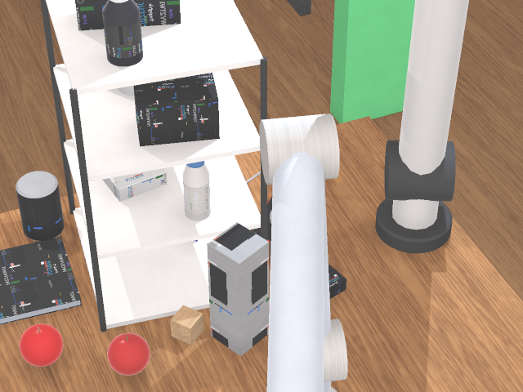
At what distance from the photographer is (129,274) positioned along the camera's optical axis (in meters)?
2.078

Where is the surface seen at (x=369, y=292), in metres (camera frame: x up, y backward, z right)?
(-0.166, -2.056, 0.186)

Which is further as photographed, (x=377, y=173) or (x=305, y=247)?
(x=377, y=173)

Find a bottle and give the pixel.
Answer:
(196, 191)

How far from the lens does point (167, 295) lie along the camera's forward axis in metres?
2.040

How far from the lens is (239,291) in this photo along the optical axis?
6.067 feet

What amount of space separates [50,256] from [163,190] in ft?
0.851

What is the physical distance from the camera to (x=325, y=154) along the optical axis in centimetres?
160.5

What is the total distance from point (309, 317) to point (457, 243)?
0.740m

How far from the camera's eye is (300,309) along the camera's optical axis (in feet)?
4.839

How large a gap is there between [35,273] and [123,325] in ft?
0.640

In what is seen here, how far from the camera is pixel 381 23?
3.509 m

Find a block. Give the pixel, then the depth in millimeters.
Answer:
(187,324), 1946 millimeters

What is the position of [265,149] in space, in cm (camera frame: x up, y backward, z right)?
(6.2, -161.4, 0.6)

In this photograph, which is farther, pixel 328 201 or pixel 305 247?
pixel 328 201

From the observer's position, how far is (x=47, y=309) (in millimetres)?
2017

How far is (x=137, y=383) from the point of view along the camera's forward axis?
1.902m

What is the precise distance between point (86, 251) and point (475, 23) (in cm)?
240.0

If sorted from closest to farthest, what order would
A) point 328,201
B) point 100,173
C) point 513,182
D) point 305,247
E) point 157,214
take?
point 305,247 → point 100,173 → point 157,214 → point 328,201 → point 513,182
